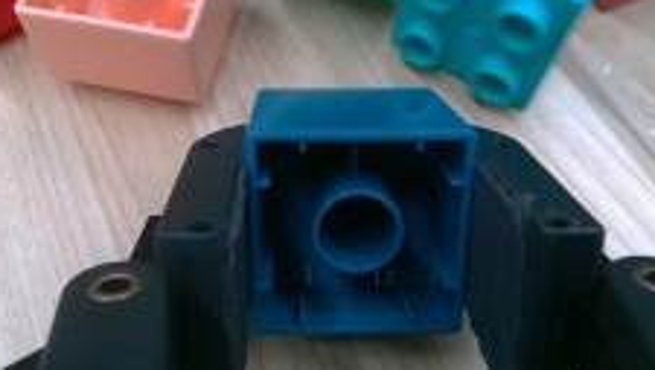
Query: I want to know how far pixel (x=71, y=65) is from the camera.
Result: I'd estimate 117 mm.
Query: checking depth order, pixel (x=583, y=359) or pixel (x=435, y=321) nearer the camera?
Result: Going with pixel (x=583, y=359).
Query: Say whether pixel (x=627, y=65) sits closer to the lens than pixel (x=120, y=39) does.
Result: nope
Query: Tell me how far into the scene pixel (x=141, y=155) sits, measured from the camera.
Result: Its depth is about 120 mm.
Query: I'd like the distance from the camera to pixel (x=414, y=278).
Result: Somewhere near 92 mm.
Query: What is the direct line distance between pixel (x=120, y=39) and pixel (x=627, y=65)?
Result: It comes to 104 mm.
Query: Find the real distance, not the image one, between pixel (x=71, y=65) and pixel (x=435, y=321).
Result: About 80 mm, straight-line.
